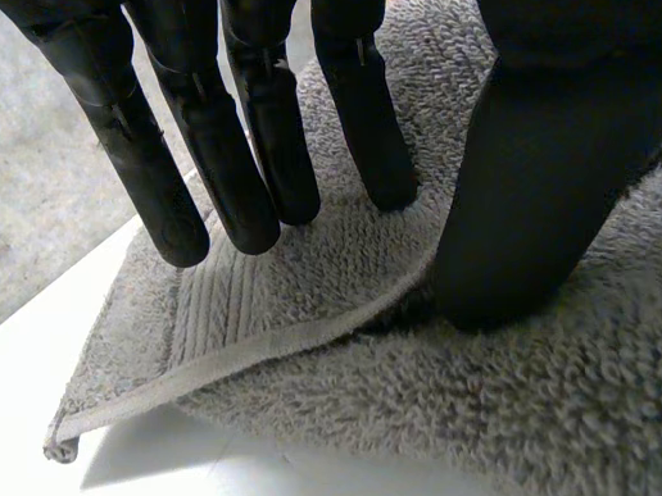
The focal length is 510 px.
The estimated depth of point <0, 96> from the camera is 0.642 m.
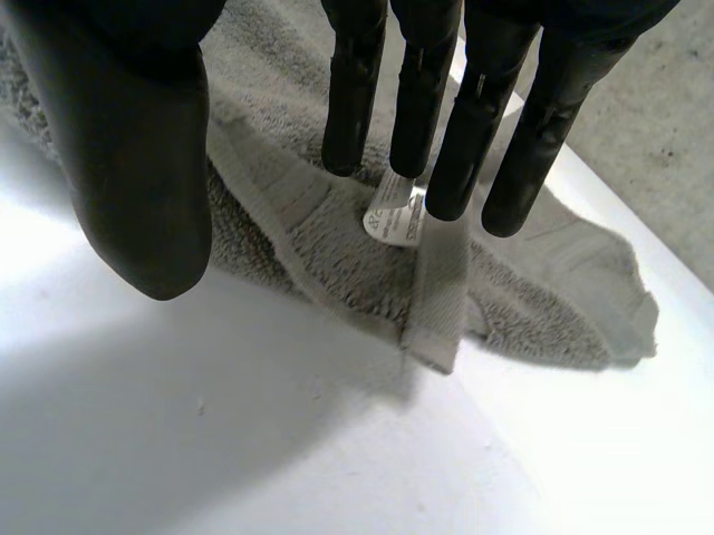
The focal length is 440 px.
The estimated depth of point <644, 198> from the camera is 0.587 m.
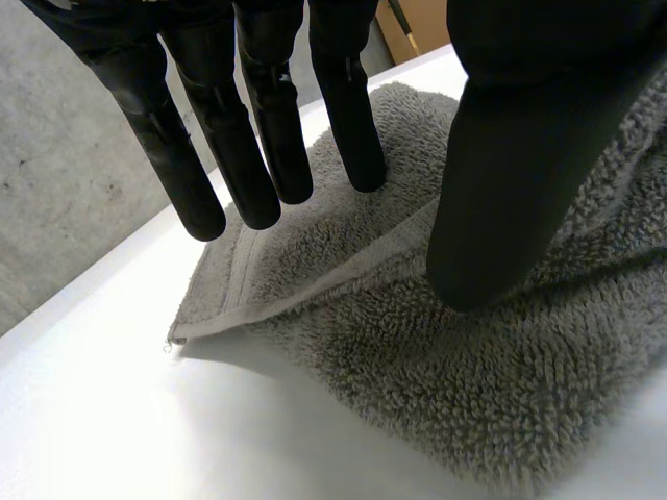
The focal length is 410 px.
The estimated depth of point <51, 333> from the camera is 0.429 m.
